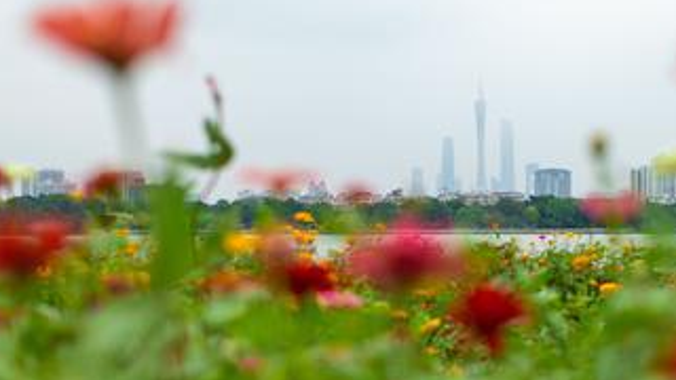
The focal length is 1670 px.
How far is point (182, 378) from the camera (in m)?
1.035
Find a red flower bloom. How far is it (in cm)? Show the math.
Pixel: (113, 28)
Edges: (36, 28), (178, 24)
Span in the image = √((178 - 36)² + (28 - 24)²) = 142 px
Real span ≈ 7.3 cm
Distance from the camera = focal length · real span / span in the image = 1670 · 7.3 / 142 = 85.9 cm
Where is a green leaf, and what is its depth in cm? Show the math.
Pixel: (172, 235)
Edges: (170, 288), (172, 182)
Span in the image = √((172 - 170)² + (288 - 182)²) = 106 px
Real span ≈ 5.7 cm
Distance from the camera = focal length · real span / span in the image = 1670 · 5.7 / 106 = 89.8 cm
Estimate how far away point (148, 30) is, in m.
0.870
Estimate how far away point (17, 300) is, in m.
1.197
